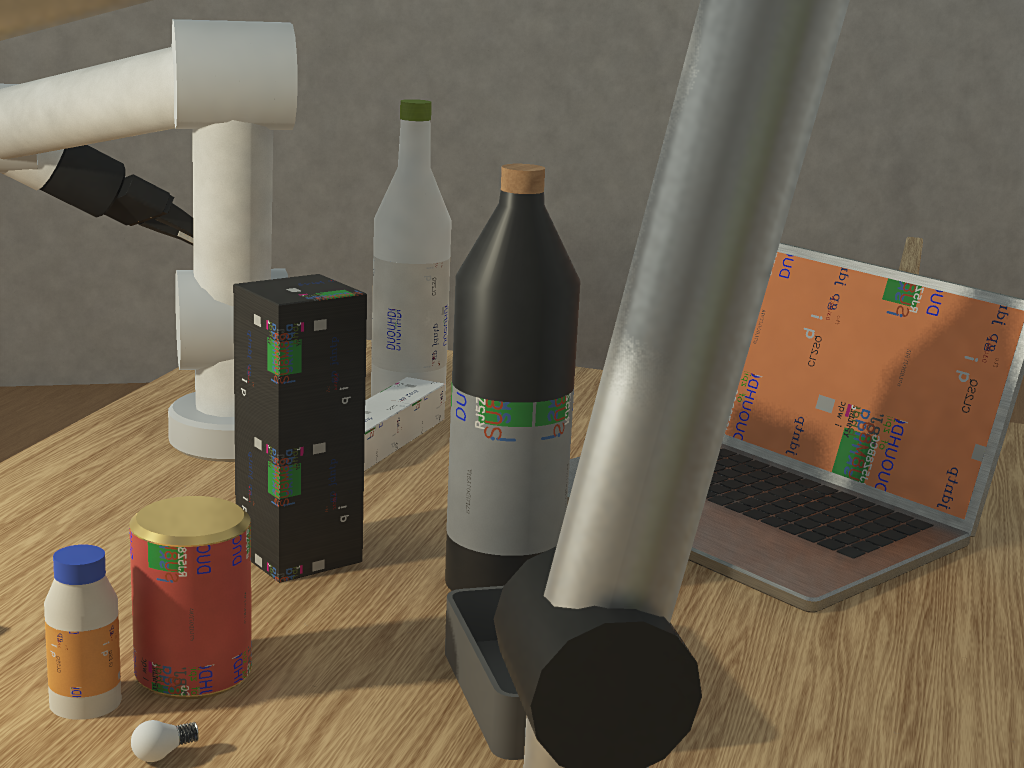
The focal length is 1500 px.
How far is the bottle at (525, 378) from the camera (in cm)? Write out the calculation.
True size ≈ 8.5 cm
Opposite edges: (452, 376), (573, 380)
Size in the image = sqrt((573 - 452)^2 + (380 - 376)^2) = 121 px
Depth = focal length * true size / size in the image = 1500 * 8.5 / 121 = 105.4 cm
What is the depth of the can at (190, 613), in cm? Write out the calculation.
True size ≈ 12.6 cm
Opposite edges: (189, 496), (191, 698)
Size in the image = sqrt((191 - 189)^2 + (698 - 496)^2) = 202 px
Depth = focal length * true size / size in the image = 1500 * 12.6 / 202 = 93.6 cm
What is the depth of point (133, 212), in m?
1.598
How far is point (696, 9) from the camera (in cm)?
399.6
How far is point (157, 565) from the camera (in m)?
0.909
